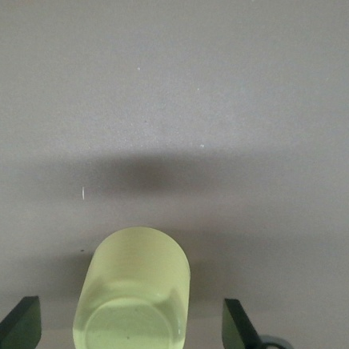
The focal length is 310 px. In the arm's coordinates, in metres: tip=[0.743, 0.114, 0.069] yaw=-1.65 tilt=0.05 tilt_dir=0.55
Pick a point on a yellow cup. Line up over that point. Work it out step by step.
Yellow cup: at (131, 312)
Going straight down, the gripper lands at: (134, 305)
Gap right in the picture: about 0.000 m
Gap up in the picture: about 0.004 m
Picture right, in the arm's axes = (cos(yaw), sin(yaw)) = (cos(-1.65), sin(-1.65)) = (-0.079, -0.997)
Picture up, in the arm's axes = (-sin(yaw), cos(yaw)) = (0.997, -0.079)
Move = gap right * picture right + gap up * picture up = 0.000 * (-0.079, -0.997) + 0.004 * (0.997, -0.079) = (0.004, 0.000) m
Goal = tip + move = (0.743, 0.114) + (0.004, 0.000) = (0.747, 0.114) m
Distance to move = sqrt(0.004^2 + 0.000^2) = 0.004 m
Lined up to begin with (within 0.02 m)? 0.004 < 0.02, so yes
